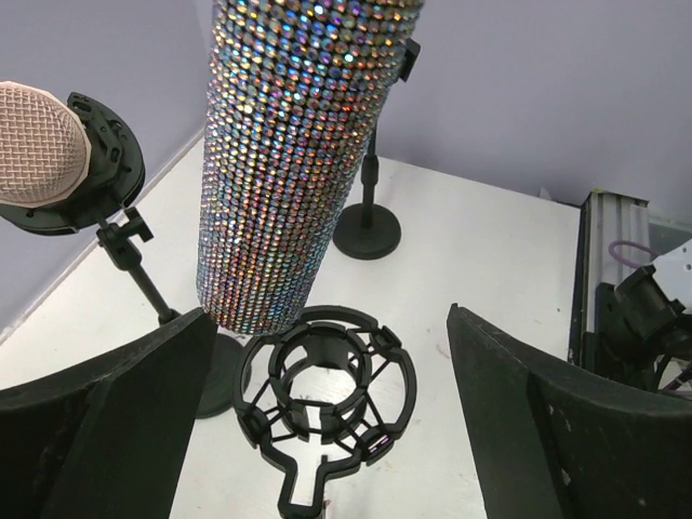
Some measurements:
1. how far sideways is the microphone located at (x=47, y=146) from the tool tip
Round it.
0.11 metres to the left.
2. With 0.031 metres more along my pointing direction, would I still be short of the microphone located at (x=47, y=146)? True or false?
True.
